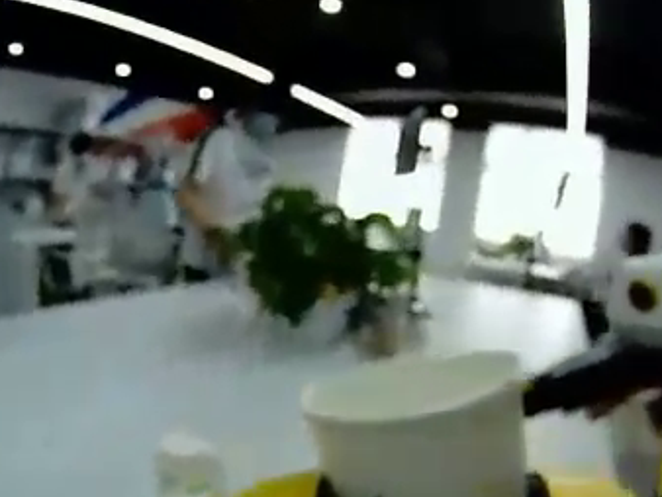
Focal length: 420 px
Input: What's the camera's distance to the spot at pixel x=570, y=218? Answer in a sentence.
Output: The camera is 4.66 m from the spot at pixel x=570, y=218.
Input: Find how much deeper the spot at pixel x=594, y=202 is than the spot at pixel x=545, y=284 in this image. Answer in a sentence.
Output: I'd say 1.69 m.
Input: What depth does the camera see the spot at pixel x=641, y=210 at? Answer in a sentence.
Output: I'd say 4.18 m.
Input: In this picture, how far from the camera is the spot at pixel x=104, y=247? Tell me briefly.
Output: 2.36 m, roughly.
Input: how far is it the spot at pixel x=594, y=202 to the spot at pixel x=461, y=137
Tell me briefly.
Output: Around 2.00 m.
Input: Quick one: depth of the spot at pixel x=461, y=137? Tell me briefly.
Output: 5.44 m, roughly.
Input: What's the length of the vector from the spot at pixel x=545, y=284 to the spot at pixel x=641, y=210? Answer in a sentence.
Output: That's roughly 2.75 m.
